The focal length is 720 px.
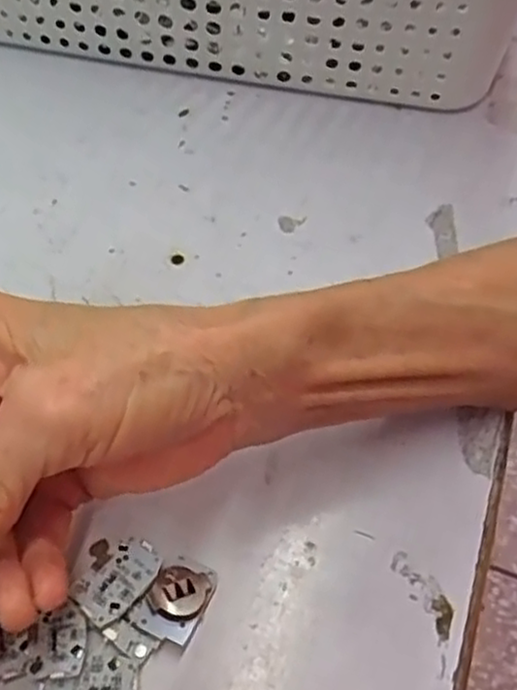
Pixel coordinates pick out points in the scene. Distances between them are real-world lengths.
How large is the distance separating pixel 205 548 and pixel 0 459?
3.87 inches

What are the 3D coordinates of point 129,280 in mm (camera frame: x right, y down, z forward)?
(-58, -28, 317)

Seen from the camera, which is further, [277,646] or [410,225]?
[410,225]

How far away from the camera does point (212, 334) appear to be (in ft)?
0.651

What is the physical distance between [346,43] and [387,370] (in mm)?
213

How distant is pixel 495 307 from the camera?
9.99 inches

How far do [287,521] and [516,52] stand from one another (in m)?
0.323

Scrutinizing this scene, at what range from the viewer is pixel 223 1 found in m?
0.364

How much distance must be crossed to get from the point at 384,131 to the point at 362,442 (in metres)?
0.196

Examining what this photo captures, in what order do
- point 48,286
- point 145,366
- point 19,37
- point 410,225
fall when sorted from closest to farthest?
point 145,366
point 48,286
point 410,225
point 19,37

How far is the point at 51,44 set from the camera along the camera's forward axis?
0.411m

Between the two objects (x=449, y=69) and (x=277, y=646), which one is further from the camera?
(x=449, y=69)

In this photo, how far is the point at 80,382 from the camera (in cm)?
17.6

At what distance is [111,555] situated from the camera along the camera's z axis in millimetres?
234

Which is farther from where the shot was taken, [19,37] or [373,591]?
[19,37]

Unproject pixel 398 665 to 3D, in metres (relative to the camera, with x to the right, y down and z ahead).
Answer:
(0.043, 0.099, 0.231)

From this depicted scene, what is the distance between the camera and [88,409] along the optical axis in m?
0.174

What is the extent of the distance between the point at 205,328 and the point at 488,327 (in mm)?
105

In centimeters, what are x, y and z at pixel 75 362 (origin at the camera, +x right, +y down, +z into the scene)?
(-4.6, 0.4, 17.9)

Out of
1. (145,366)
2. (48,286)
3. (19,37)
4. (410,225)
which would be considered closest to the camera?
(145,366)

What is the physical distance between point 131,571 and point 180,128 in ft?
0.789

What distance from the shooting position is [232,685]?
0.223 m

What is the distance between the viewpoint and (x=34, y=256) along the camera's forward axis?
32.4cm
